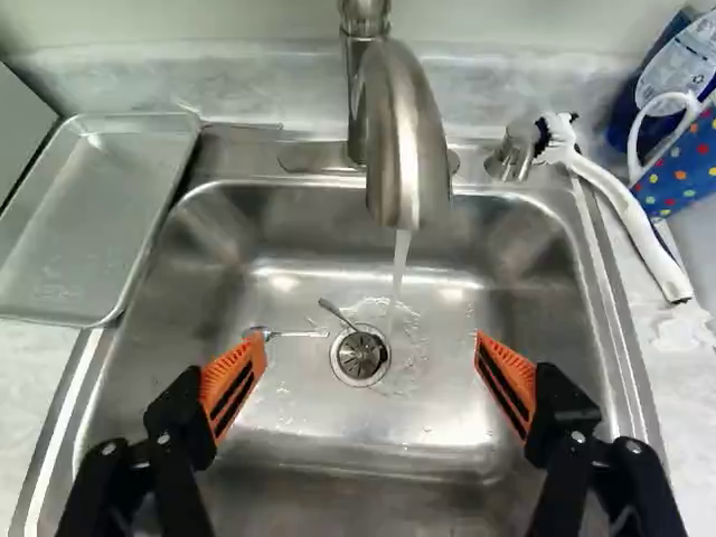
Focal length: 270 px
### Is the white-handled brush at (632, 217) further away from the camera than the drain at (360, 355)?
No.

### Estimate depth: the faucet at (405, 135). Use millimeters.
Measured from the camera, the faucet at (405, 135) is 137 mm away.

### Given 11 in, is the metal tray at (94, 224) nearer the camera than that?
No.

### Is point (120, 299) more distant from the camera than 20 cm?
Yes.

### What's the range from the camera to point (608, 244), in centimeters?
The distance between the lens and point (608, 244) is 32.5 cm.

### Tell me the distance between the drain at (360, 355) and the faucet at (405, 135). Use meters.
As the crow flies, the drain at (360, 355) to the faucet at (405, 135) is 0.421 m.

